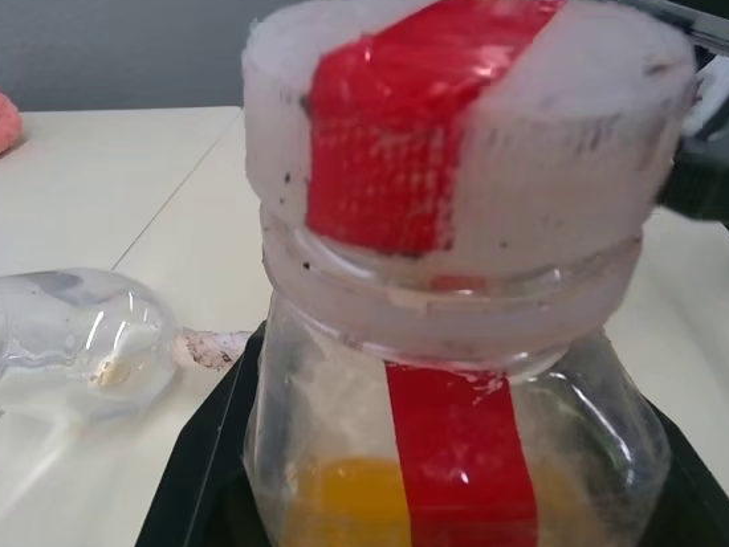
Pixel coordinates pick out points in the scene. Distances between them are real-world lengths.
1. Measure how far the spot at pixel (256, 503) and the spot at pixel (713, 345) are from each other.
Around 0.324 meters, point to point.
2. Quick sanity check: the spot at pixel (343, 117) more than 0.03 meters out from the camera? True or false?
True.
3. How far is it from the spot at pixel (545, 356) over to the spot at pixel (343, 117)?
That's roughly 0.038 meters.
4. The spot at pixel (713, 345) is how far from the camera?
I'd say 0.304 meters.
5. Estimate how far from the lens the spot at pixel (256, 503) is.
Looks like 0.063 meters.
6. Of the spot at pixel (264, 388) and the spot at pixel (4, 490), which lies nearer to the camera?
The spot at pixel (264, 388) is nearer the lens.
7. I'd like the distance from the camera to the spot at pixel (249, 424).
Its depth is about 0.066 meters.
